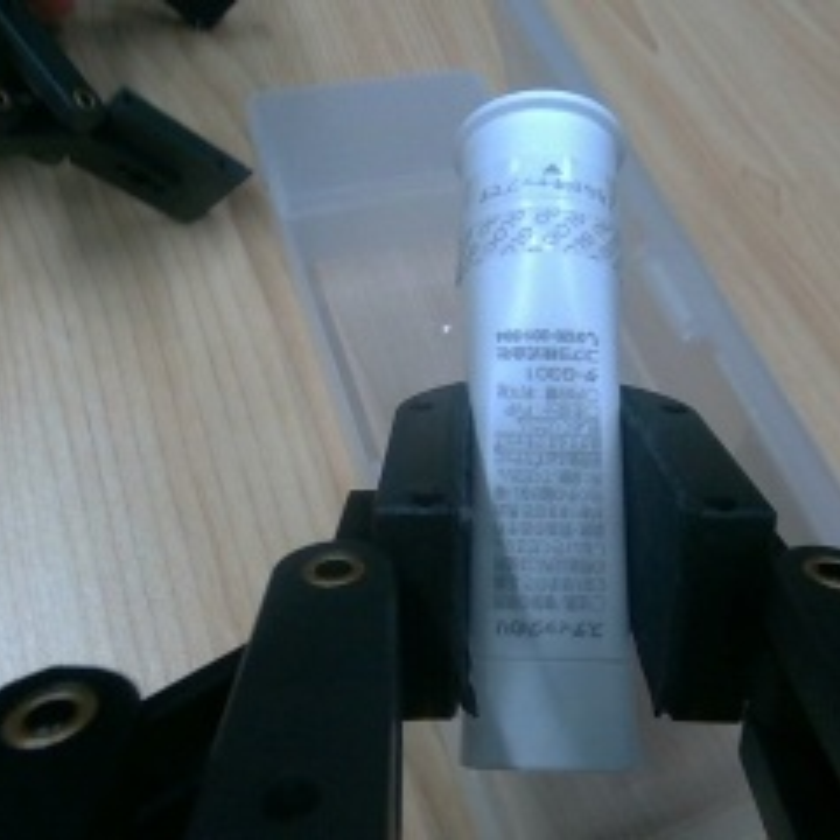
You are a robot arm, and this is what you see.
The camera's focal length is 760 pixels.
Can you tell me which is farther away, the white tube or the open box? Reply in plain English.
The open box is the more distant one.
Hey, how wide's the white tube in meters? Reply in plain English.
It's about 0.02 m across.
Give an estimate of the overall length of the white tube. (Unit: meters) Reply in plain English.
close to 0.09 m
